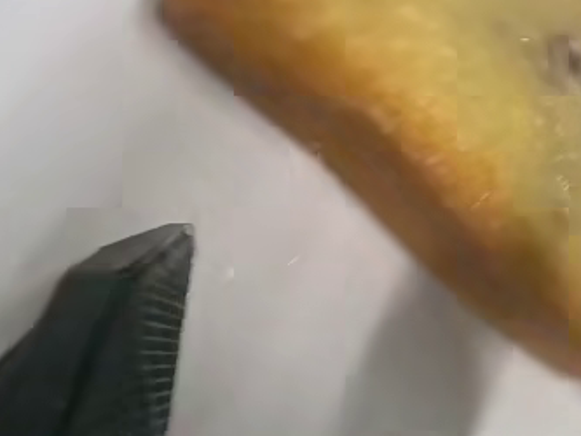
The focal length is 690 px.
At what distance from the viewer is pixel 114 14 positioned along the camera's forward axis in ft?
0.390

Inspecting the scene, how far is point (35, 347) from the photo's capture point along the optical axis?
0.071 metres

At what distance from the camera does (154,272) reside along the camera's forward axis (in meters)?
0.087

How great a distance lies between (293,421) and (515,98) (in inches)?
2.55

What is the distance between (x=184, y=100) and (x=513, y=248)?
60 mm

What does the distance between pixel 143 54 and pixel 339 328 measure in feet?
0.187

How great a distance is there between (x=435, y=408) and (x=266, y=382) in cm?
3.0

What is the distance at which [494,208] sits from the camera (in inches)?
4.27

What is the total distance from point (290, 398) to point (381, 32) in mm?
61

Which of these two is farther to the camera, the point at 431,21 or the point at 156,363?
the point at 431,21

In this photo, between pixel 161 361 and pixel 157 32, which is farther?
pixel 157 32

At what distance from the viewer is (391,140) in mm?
106

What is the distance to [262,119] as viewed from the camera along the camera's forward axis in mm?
122

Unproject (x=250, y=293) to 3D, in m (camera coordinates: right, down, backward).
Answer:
(-0.006, 0.012, -0.114)

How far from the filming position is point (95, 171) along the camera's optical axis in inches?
4.41

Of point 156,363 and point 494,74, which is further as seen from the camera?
point 494,74

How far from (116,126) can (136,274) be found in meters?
0.041

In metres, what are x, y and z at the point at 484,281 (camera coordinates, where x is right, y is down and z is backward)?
(0.032, 0.011, -0.112)

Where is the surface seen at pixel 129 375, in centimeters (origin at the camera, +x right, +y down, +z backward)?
(-1.7, 1.7, -7.8)

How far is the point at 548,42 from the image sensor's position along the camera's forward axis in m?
0.121

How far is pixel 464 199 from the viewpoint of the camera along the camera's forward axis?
10.7 cm
